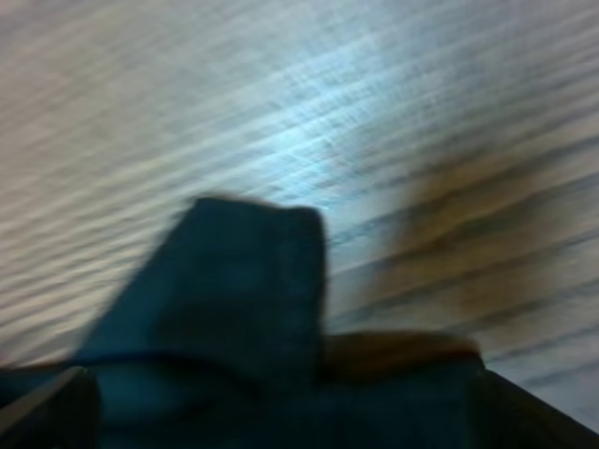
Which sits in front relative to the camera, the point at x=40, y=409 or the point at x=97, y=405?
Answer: The point at x=40, y=409
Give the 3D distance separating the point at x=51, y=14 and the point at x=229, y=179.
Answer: 7.0 centimetres
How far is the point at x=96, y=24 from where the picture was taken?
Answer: 12.5 centimetres
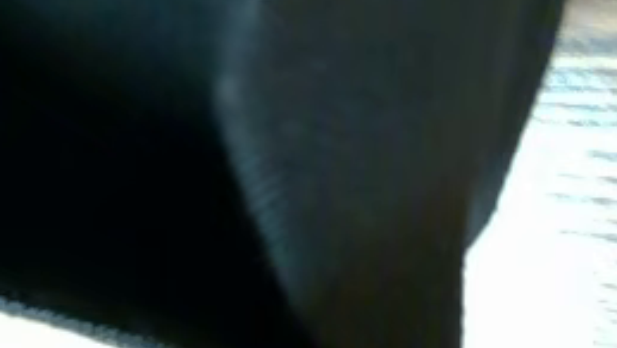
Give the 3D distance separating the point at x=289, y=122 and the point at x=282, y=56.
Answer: 1.1 centimetres
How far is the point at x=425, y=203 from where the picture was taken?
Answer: 12.6 centimetres
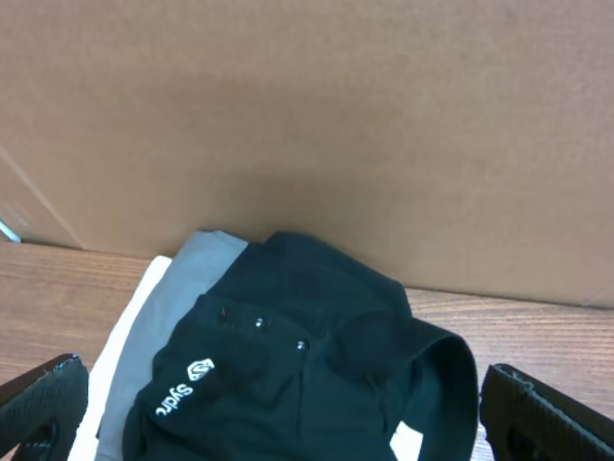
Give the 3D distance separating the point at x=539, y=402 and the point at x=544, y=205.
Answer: 36.2 centimetres
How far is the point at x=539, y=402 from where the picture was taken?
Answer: 7.7 centimetres
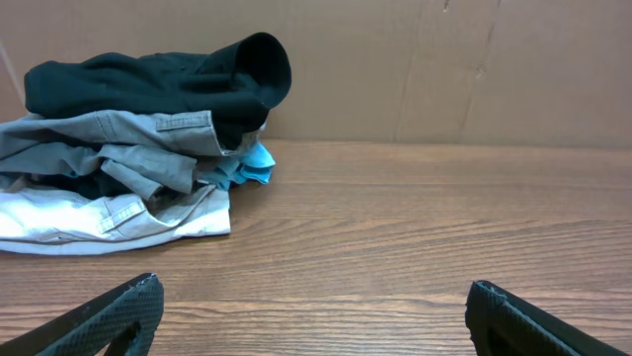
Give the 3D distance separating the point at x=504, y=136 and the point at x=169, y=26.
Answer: 67.5 centimetres
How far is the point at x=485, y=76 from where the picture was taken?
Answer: 60.9 centimetres
